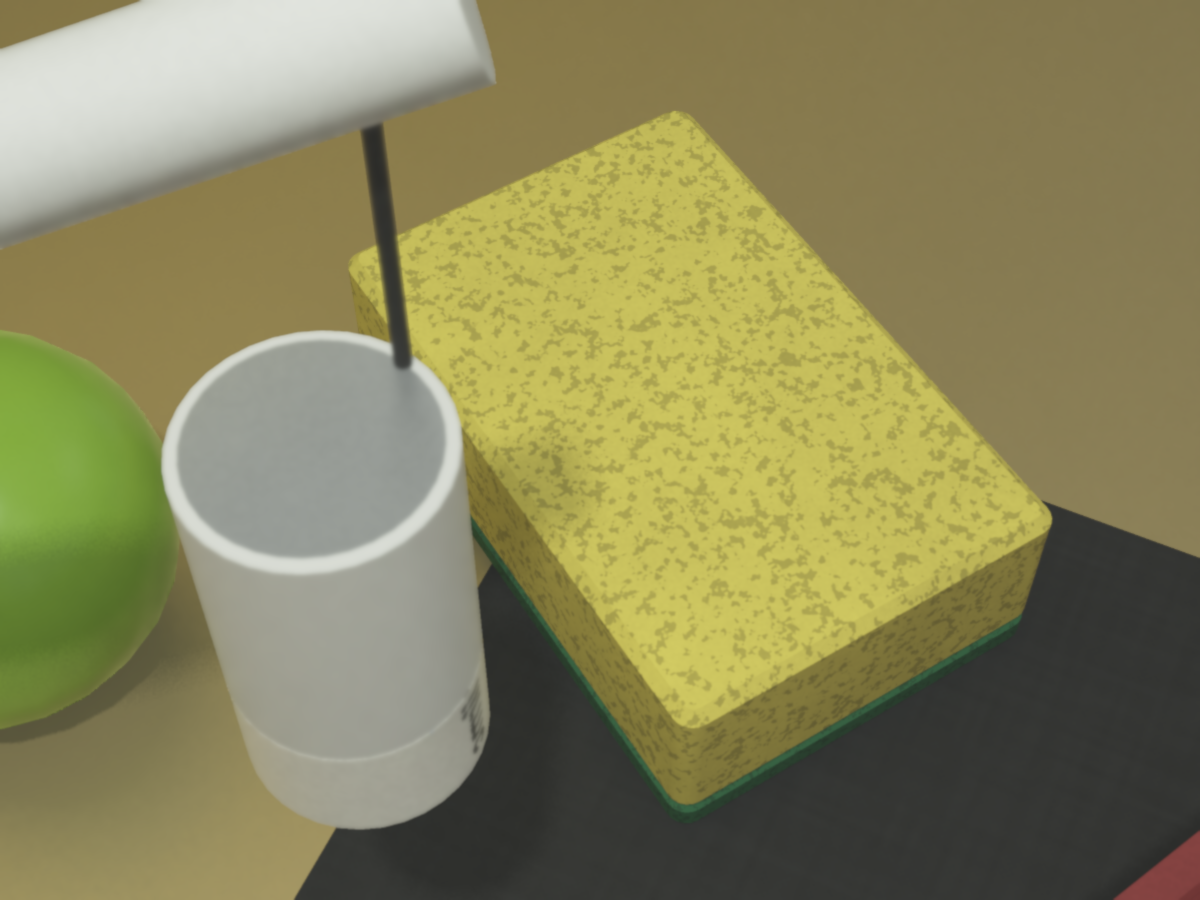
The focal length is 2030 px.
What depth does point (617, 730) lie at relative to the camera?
33.8 centimetres

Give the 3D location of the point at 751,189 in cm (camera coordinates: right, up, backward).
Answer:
(2.7, 4.7, -36.7)

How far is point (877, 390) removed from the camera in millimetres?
340

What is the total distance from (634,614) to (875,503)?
0.04 meters

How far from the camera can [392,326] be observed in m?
0.17

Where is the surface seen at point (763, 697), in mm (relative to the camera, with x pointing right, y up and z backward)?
(25, -38, -310)

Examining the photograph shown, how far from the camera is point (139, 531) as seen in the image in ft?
1.04

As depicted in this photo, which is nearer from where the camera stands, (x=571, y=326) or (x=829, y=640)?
(x=829, y=640)

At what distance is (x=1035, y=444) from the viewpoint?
0.38 metres

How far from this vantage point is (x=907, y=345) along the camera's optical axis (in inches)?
15.43

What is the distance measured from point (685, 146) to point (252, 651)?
21.0 centimetres

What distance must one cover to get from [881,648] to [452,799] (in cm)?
7.5

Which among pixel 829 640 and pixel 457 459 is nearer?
pixel 457 459

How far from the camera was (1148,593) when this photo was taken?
35.9cm

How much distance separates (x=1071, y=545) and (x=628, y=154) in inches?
4.22

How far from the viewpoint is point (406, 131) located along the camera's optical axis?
1.398 ft

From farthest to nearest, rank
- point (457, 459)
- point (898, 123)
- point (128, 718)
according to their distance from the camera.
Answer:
1. point (898, 123)
2. point (128, 718)
3. point (457, 459)
